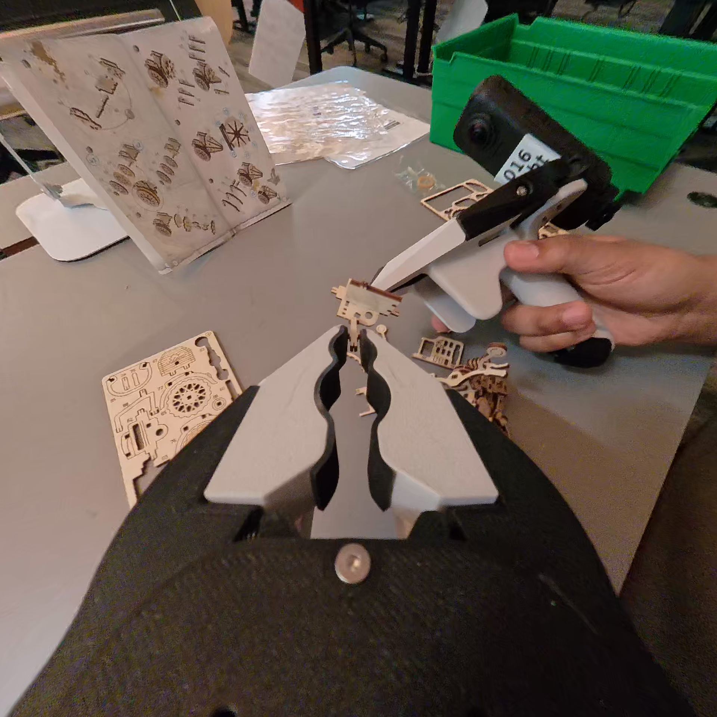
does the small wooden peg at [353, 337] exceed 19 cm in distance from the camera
no
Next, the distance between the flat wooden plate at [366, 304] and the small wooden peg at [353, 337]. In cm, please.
about 4.3 cm
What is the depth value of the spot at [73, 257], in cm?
about 32.0 cm
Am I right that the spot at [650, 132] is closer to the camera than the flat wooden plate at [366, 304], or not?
no
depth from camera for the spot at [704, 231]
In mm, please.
about 330 mm
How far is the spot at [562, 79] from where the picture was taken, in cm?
about 30.5 cm
